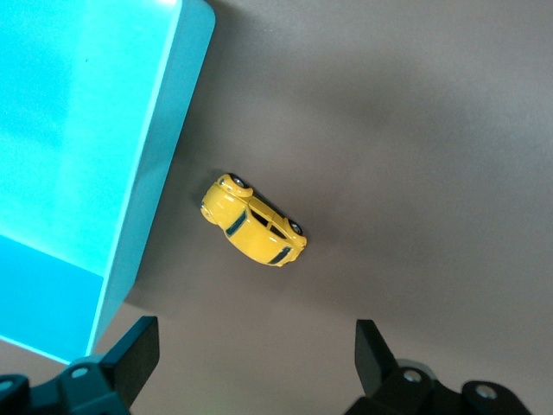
Would a 3 inches advance of the TCP along its approach vector fall short of the car? Reply YES or NO.
YES
What is the distance that the fingertips are from the bin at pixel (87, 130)?
about 10.0 inches
Can you see if the car is left of the fingertips? Reply YES or NO.
YES
How far do you have to raise or lower the gripper, in its own frame, to point straight at the car?
up: 1.3 inches
